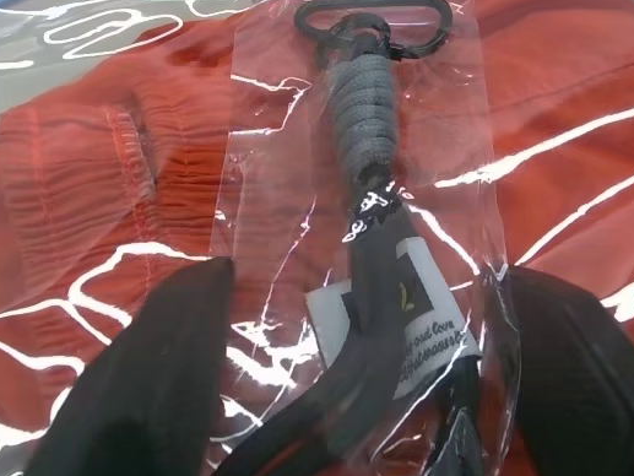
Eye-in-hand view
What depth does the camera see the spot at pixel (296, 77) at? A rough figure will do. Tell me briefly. The spot at pixel (296, 77) sits about 12 cm away.
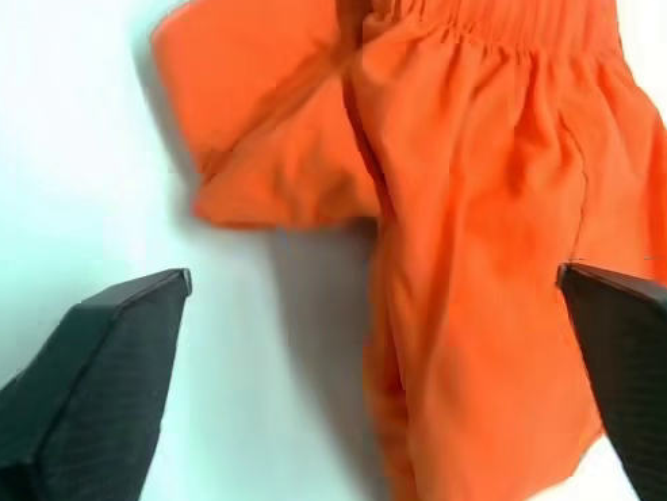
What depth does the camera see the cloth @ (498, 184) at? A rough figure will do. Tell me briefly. The cloth @ (498, 184) sits about 14 cm away.
